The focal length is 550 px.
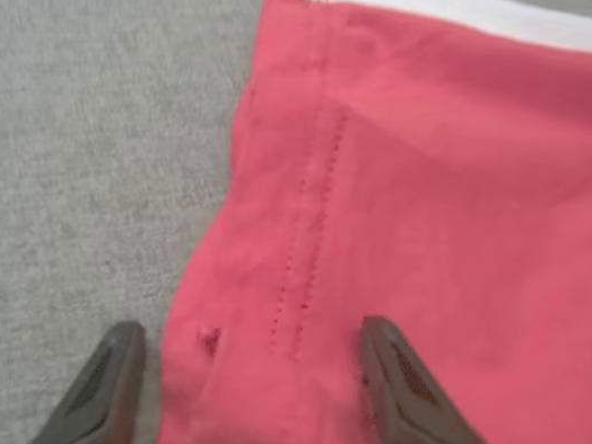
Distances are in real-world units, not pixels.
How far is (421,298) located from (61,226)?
7.3cm

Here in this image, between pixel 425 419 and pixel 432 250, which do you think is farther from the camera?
pixel 432 250

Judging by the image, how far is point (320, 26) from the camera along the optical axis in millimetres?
147

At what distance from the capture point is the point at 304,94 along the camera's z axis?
12.8 cm

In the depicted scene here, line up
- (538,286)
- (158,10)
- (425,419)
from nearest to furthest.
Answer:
(425,419)
(538,286)
(158,10)

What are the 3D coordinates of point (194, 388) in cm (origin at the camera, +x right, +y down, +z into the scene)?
(-1.7, 2.8, 8.9)

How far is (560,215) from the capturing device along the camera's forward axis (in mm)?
133

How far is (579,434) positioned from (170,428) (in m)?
0.07

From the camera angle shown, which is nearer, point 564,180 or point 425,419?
point 425,419

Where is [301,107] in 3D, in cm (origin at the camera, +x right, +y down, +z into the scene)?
(0.1, -2.4, 12.4)

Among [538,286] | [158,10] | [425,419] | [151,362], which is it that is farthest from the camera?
[158,10]

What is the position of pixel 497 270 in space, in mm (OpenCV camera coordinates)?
(42, 10, 119)

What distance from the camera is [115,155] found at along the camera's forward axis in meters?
0.12

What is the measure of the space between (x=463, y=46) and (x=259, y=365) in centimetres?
10.1

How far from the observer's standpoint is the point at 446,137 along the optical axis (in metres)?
0.13

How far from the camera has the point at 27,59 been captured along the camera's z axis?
0.13 m

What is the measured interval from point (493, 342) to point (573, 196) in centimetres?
4.9

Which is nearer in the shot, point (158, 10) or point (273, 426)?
point (273, 426)

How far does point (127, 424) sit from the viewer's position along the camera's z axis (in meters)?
0.08

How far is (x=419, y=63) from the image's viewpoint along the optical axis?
0.15 meters

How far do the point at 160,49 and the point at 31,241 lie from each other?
0.218 ft

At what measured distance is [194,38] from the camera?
0.502 ft

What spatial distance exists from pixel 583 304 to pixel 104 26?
134 millimetres
